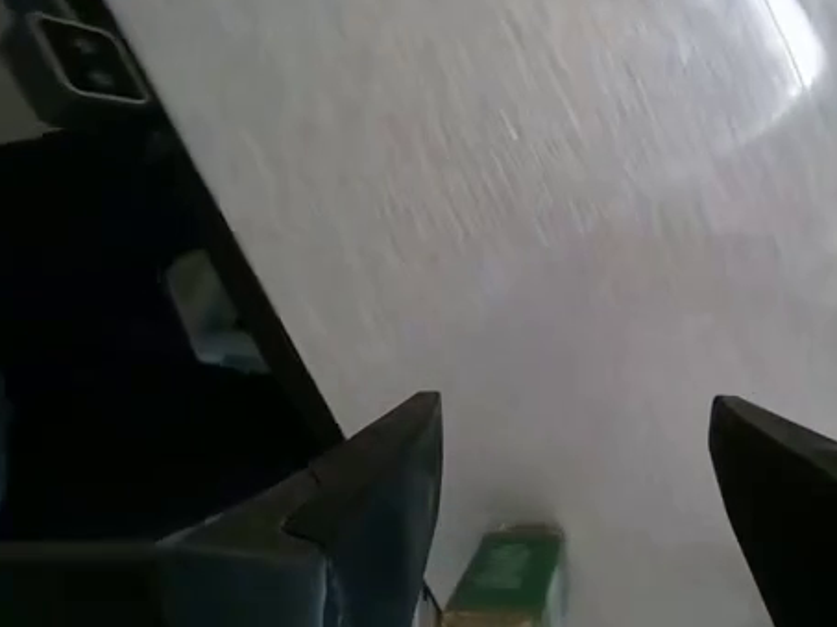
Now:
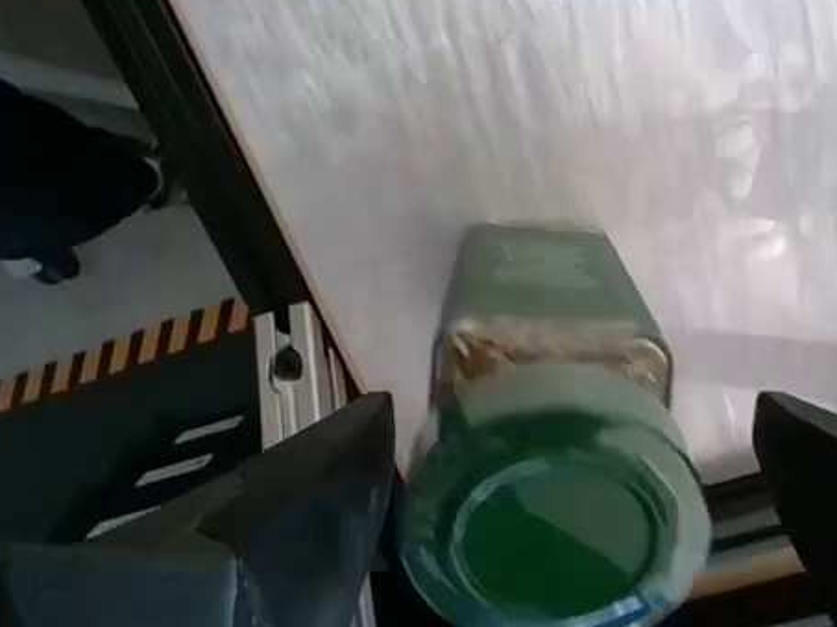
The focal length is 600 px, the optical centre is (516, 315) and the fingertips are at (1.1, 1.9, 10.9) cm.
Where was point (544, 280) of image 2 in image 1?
[494, 585]
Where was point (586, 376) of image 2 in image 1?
out of view
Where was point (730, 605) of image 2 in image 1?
out of view
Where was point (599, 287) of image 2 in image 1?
[519, 587]
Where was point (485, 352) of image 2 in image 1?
out of view
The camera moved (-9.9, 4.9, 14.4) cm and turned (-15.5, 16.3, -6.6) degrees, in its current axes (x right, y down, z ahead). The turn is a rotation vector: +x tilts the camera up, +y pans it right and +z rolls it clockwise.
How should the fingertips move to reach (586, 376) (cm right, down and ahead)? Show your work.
In image 1: out of view, so can't triangulate
Depth by eye ~ 9.0 cm
Right of the camera = (x - centre x) * depth / focal length = (586 - 516) * 9.0 / 600 = 1.1 cm
Down from the camera = (y - centre y) * depth / focal length = (376 - 315) * 9.0 / 600 = 0.9 cm
Offset = (right, down, depth) - fingertips = (1.1, 0.9, 9.0) - (1.1, 1.9, 10.9) = (0.0, -1.0, -1.9) cm
Between the fingers? maybe
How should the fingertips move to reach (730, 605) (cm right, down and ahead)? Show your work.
In image 1: out of view, so can't triangulate
Depth by eye ~ 21.4 cm
Right of the camera = (x - centre x) * depth / focal length = (730 - 516) * 21.4 / 600 = 7.6 cm
Down from the camera = (y - centre y) * depth / focal length = (605 - 315) * 21.4 / 600 = 10.3 cm
Offset = (right, down, depth) - fingertips = (7.6, 10.3, 21.4) - (1.1, 1.9, 10.9) = (6.5, 8.4, 10.5) cm
Between the fingers? no
